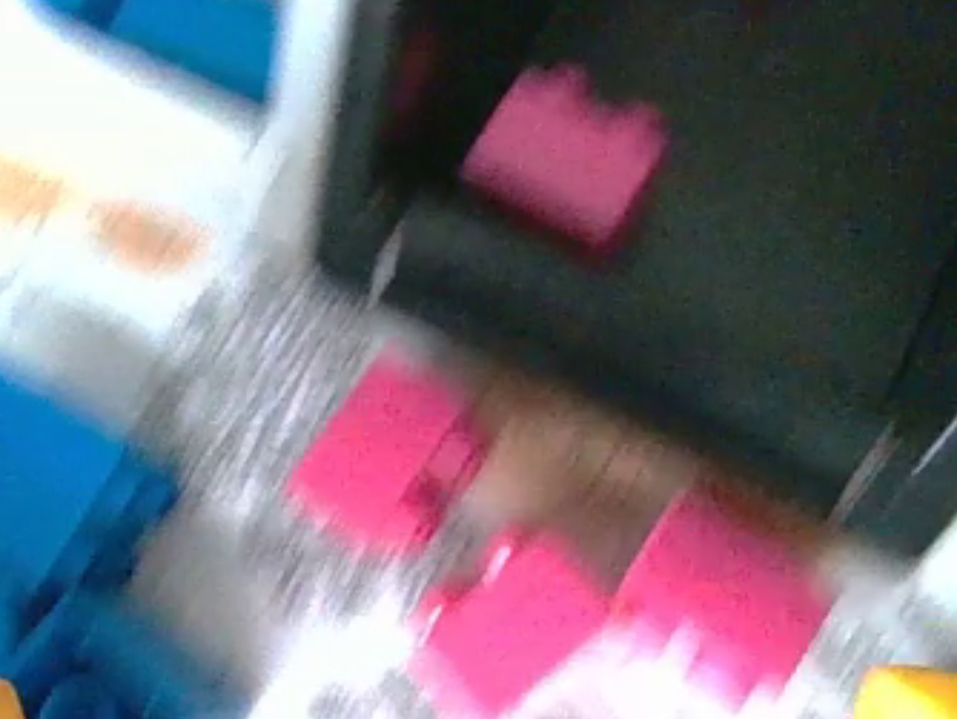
Q: What width must the gripper clear to close on the pink brick at 568,156? No need to be exact.
A: 3 centimeters
Q: Tell me the distance from the viewpoint to the black container at 898,222. No need to be exact.
A: 23 centimeters
Q: How far is the pink brick at 568,156 to the black container at 898,222? No need to be exact.
A: 7 centimeters
